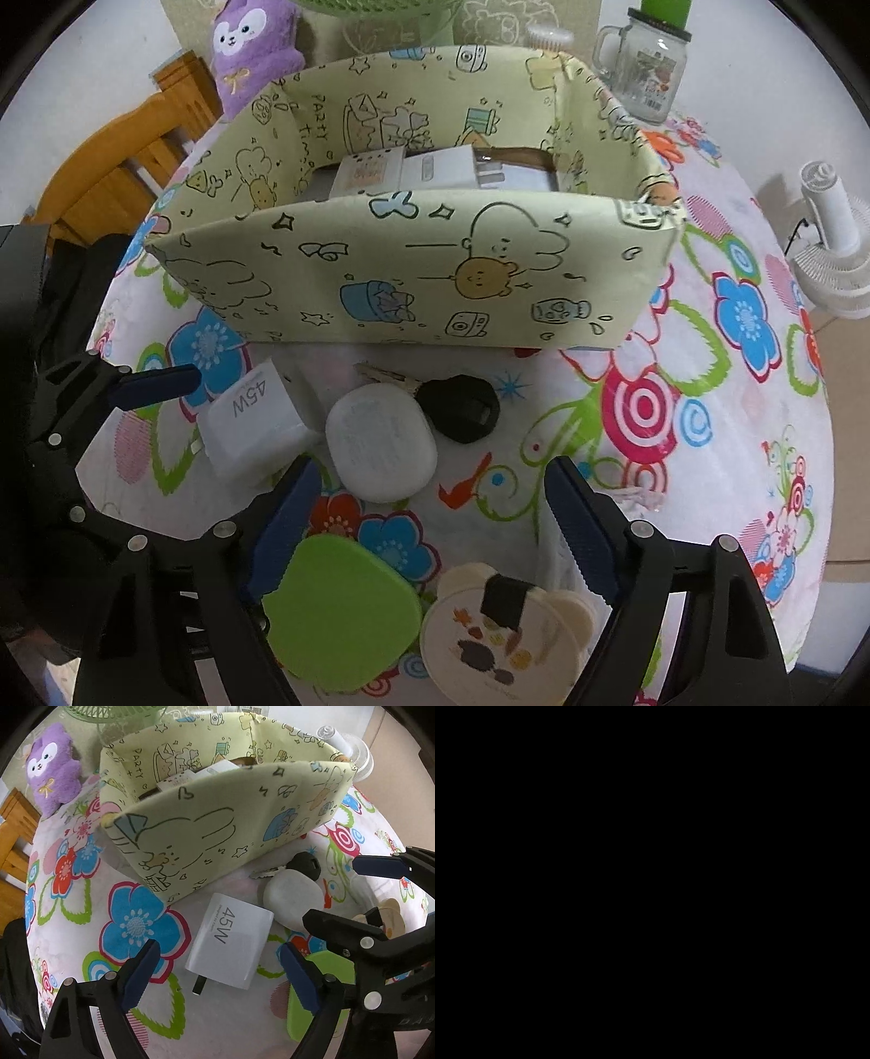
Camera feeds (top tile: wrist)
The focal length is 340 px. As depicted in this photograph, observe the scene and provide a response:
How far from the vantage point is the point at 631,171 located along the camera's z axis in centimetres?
9.1

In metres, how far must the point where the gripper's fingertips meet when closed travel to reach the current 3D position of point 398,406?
0.030

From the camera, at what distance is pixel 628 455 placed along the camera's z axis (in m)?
0.142

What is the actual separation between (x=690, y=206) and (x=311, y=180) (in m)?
0.304

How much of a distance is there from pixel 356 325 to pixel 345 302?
1.9cm

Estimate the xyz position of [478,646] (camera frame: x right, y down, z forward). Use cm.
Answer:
(1.9, 11.2, 10.1)

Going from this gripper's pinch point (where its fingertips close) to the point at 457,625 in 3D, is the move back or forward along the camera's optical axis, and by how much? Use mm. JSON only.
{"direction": "back", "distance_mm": 19}

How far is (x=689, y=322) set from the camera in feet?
0.526

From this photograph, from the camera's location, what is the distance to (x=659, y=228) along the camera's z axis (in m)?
0.070

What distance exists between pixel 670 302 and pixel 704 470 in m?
0.102

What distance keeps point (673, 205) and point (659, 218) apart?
12 mm

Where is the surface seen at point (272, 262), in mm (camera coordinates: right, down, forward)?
(-53, -36, 98)

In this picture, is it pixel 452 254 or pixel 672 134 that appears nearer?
pixel 452 254

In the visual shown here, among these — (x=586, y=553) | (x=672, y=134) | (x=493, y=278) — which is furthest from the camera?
(x=672, y=134)

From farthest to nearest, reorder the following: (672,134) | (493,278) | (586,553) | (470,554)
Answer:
(672,134)
(470,554)
(493,278)
(586,553)

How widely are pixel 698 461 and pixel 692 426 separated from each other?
2.0 cm

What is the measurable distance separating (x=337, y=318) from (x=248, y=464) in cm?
7.8

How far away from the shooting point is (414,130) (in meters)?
0.176

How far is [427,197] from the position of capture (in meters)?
0.075

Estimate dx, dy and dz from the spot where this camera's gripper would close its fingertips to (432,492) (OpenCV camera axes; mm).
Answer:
(-1, 19, 16)

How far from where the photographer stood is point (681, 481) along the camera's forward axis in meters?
0.133

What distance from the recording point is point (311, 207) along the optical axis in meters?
0.079

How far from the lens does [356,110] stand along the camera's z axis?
15.9 cm

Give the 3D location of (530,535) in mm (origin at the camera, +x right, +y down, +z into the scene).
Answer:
(44, 75, 135)

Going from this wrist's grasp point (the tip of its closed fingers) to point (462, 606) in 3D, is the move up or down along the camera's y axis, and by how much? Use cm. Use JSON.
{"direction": "down", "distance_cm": 6.0}

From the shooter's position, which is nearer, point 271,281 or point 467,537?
point 271,281

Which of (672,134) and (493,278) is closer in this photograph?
(493,278)
